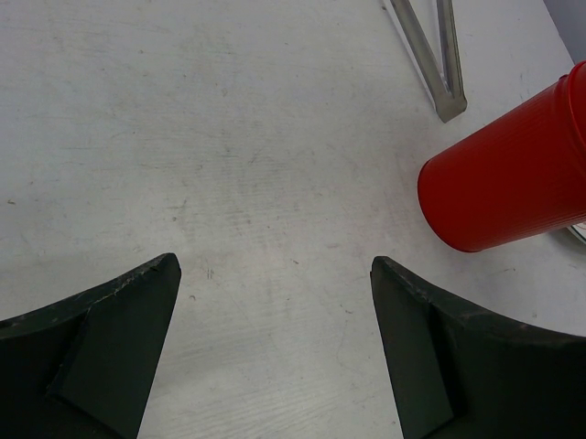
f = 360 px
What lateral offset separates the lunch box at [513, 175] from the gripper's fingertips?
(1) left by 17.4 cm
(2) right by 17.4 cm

2

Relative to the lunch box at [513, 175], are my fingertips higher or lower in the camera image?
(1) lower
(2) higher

1

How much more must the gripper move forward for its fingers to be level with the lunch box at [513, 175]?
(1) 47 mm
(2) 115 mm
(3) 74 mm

2

